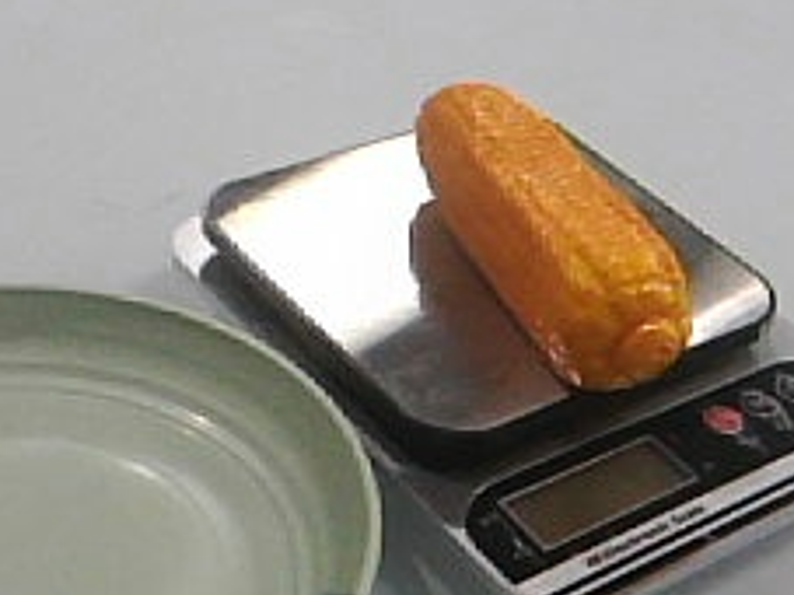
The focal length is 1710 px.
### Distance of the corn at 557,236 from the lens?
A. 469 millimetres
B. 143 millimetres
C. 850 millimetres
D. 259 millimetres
A

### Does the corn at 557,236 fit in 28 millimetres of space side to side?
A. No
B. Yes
A

